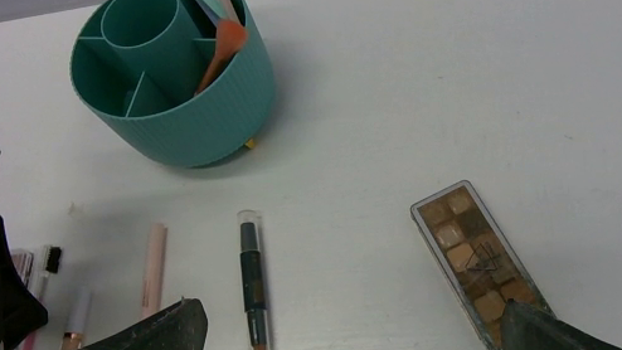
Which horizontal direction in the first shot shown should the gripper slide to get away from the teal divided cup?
right
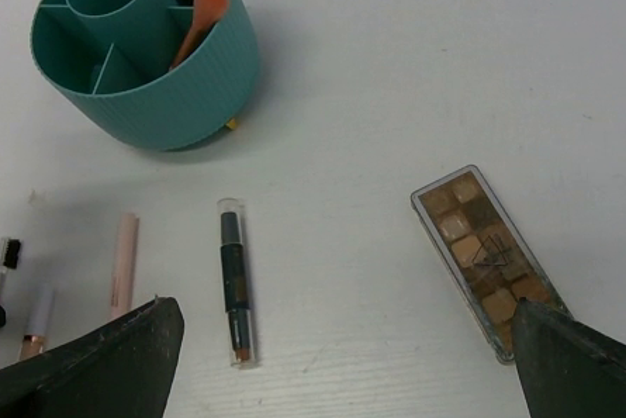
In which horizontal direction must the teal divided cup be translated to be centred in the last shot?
right
